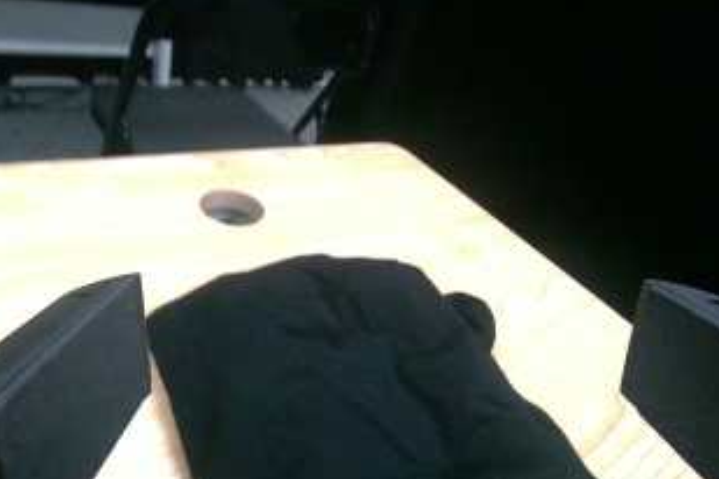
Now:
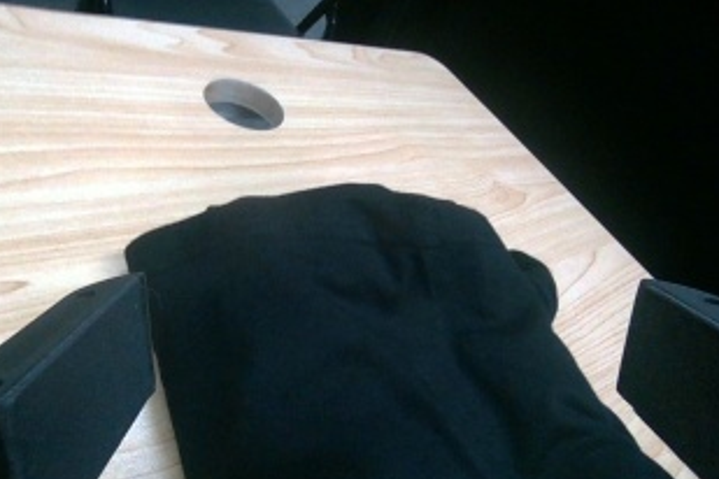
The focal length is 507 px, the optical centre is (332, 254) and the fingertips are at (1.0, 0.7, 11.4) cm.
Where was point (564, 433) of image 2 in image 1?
[480, 421]
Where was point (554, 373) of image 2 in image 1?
[474, 378]
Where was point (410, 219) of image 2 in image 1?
[346, 275]
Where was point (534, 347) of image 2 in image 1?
[457, 361]
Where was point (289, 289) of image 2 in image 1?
[254, 333]
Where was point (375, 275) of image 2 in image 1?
[322, 318]
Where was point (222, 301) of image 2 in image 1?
[207, 346]
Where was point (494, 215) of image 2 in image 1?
[451, 265]
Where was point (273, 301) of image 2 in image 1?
[243, 342]
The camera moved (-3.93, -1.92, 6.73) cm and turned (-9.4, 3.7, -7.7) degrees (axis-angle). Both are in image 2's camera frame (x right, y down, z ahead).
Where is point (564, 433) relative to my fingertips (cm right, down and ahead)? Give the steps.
Same point in image 1: (480, 421)
Lens distortion: small
Without the rotation = (480, 421) rotated by (9.4, -3.7, 7.7) degrees = (423, 346)
Disparity in x = 423 - 564 = -141 px
Pixels from centre = 423 - 332 = 91 px
Depth = (focal length * move right - pixels from centre * move ahead) / disparity = (507 * (-3.93) - 91 * 6.73) / (-141) = (-1992.51 - 612.43) / (-141) = -2604.94 / (-141) = 18.5 cm
Right of the camera = (x - centre x) * depth / focal length = (564 - 332) * 18.5 / 507 = 8.5 cm
Down from the camera = (y - centre y) * depth / focal length = (433 - 254) * 18.5 / 507 = 6.5 cm
Offset = (right, down, depth) - fingertips = (8.5, 6.5, 18.5) - (1.0, 0.7, 11.4) = (7.5, 5.8, 7.1) cm
Between the fingers? no
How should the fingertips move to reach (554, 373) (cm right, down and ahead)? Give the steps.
Same point in image 1: (474, 378)
Lens distortion: small
Without the rotation = (474, 378) rotated by (9.4, -3.7, 7.7) degrees = (424, 306)
Disparity in x = 424 - 554 = -130 px
Pixels from centre = 424 - 332 = 92 px
Depth = (focal length * move right - pixels from centre * move ahead) / disparity = (507 * (-3.93) - 92 * 6.73) / (-130) = (-1992.51 - 619.16) / (-130) = -2611.67 / (-130) = 20.1 cm
Right of the camera = (x - centre x) * depth / focal length = (554 - 332) * 20.1 / 507 = 8.8 cm
Down from the camera = (y - centre y) * depth / focal length = (373 - 254) * 20.1 / 507 = 4.7 cm
Offset = (right, down, depth) - fingertips = (8.8, 4.7, 20.1) - (1.0, 0.7, 11.4) = (7.8, 4.0, 8.7) cm
Between the fingers? no
